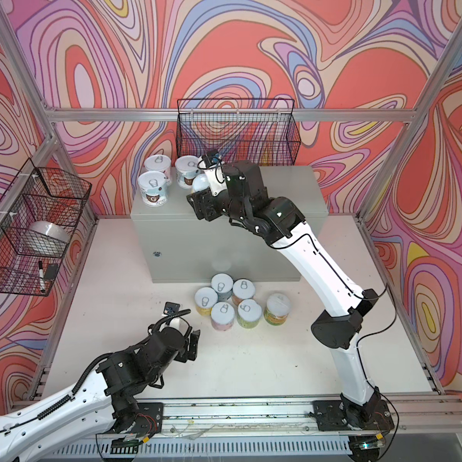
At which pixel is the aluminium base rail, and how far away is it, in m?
(266, 429), 0.742 m
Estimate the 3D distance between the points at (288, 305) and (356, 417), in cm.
32.4
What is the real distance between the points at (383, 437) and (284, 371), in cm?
27.7
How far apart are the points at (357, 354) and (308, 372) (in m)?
0.273
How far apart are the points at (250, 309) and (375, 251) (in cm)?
65.7
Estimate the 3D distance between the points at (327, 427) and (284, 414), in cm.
10.9
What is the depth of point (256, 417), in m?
0.763
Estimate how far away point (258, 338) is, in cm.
89.8
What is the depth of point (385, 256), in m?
1.128
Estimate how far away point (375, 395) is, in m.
0.658
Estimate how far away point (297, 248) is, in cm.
50.7
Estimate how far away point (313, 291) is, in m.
1.009
